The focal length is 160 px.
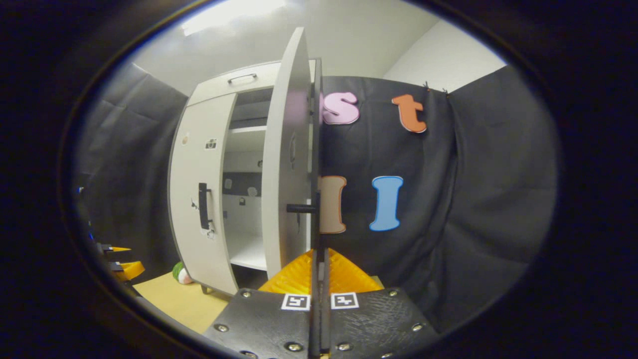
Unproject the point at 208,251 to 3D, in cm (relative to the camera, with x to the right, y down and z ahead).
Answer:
(-35.9, 24.6, 37.6)

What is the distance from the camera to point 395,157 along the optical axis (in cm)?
69.6

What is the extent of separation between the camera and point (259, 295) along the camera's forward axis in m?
0.060

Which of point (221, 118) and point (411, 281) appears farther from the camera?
point (411, 281)

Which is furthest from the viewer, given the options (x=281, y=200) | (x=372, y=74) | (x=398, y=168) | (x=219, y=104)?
(x=372, y=74)

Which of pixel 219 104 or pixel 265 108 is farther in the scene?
pixel 265 108

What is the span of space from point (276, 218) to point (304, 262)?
0.047 metres

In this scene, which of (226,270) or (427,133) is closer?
(226,270)

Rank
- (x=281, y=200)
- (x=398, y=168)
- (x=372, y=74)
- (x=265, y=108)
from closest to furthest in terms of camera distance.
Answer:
(x=281, y=200), (x=265, y=108), (x=398, y=168), (x=372, y=74)

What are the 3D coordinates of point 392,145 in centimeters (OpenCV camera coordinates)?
(34.7, -20.8, 69.4)

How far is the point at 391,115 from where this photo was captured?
2.268 feet

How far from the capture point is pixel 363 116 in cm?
70.4

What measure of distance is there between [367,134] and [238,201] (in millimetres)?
722

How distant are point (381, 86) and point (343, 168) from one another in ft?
1.956

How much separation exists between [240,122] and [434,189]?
1.002 meters

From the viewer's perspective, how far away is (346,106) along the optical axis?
0.706 m

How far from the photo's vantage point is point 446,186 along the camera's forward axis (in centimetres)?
64.5

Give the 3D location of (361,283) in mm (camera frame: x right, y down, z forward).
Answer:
(26, 71, 79)

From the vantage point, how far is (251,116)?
0.592 meters

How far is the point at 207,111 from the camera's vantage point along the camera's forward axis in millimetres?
334

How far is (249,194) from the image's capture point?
69.7 centimetres

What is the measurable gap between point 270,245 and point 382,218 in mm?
704

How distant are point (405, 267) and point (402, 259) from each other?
83 millimetres
